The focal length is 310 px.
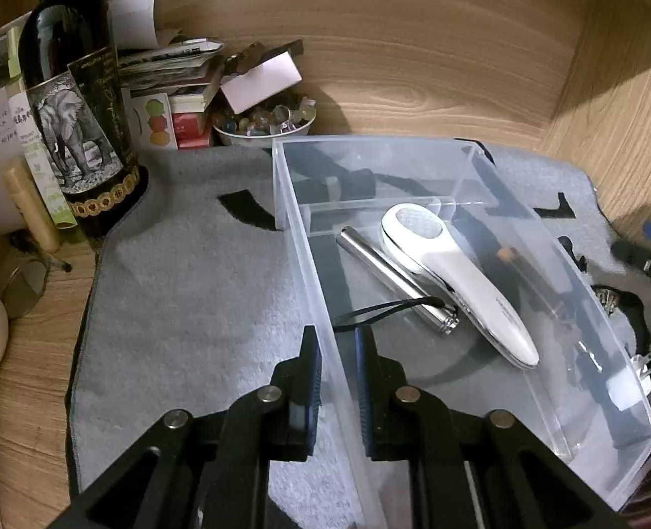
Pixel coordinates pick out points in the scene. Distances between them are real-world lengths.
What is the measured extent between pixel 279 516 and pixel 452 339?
0.15m

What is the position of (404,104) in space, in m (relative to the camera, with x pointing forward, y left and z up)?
(0.361, -0.104, 0.214)

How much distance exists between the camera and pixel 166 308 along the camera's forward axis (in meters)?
0.18

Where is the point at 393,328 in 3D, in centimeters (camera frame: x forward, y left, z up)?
(19.2, -4.4, -4.2)

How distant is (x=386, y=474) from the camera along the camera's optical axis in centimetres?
13.3

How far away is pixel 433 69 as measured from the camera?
1.055 feet

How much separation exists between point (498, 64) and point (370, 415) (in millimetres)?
465

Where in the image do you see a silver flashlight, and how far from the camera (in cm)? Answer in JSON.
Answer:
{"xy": [396, 279], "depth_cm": 19.9}

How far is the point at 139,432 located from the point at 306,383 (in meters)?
0.13

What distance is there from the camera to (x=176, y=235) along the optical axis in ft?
0.72

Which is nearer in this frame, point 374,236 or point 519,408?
point 519,408

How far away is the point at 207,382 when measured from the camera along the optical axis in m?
0.16

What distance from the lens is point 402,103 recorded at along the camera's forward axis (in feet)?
1.18

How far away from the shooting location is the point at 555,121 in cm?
37.2

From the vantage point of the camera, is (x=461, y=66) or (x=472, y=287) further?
(x=461, y=66)

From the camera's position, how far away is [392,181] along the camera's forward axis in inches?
8.92

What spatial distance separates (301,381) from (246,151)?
23.2cm

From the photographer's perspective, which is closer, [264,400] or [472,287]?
[264,400]

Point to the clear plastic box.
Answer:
(468, 154)
